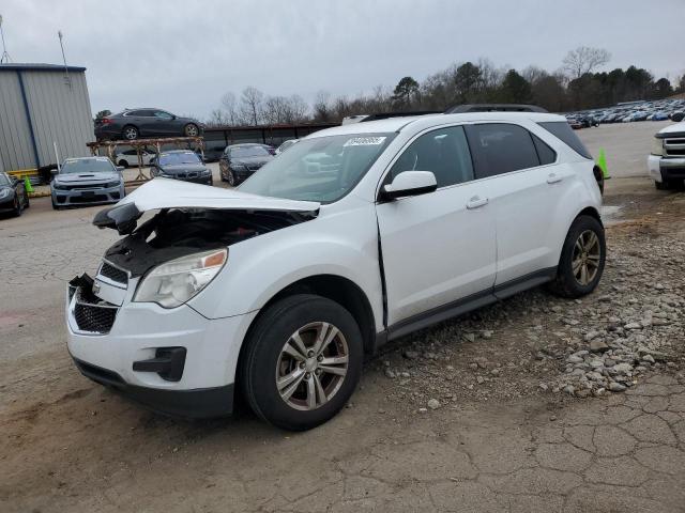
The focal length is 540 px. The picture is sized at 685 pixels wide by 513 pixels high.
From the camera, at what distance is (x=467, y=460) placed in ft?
9.31

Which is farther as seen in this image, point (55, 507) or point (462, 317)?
point (462, 317)

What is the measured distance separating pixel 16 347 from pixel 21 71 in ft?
84.3

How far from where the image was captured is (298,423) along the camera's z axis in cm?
309

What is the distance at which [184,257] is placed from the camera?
114 inches

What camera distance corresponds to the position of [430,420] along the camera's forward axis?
128 inches

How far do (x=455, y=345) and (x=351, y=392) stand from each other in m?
1.24

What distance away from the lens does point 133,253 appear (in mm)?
3260

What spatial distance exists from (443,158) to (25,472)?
3300 mm

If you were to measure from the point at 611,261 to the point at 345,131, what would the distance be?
12.3ft

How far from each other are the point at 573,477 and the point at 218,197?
7.70 ft

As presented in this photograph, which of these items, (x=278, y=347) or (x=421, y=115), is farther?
(x=421, y=115)

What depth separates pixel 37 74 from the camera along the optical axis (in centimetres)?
2588

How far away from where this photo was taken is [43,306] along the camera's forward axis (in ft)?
19.8

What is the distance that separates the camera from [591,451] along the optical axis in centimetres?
282

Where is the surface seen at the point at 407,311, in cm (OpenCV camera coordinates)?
(43, 37, 363)

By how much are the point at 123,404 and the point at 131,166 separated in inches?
1408

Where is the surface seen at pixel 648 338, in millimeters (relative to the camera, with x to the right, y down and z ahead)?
(2265, 607, 4035)

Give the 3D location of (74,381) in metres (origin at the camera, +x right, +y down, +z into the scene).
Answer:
(-2.00, 0.93, 4.07)

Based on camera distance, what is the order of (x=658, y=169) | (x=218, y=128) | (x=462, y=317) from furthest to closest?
1. (x=218, y=128)
2. (x=658, y=169)
3. (x=462, y=317)

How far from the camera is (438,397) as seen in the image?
11.5 ft

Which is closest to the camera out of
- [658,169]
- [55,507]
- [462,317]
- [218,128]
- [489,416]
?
[55,507]
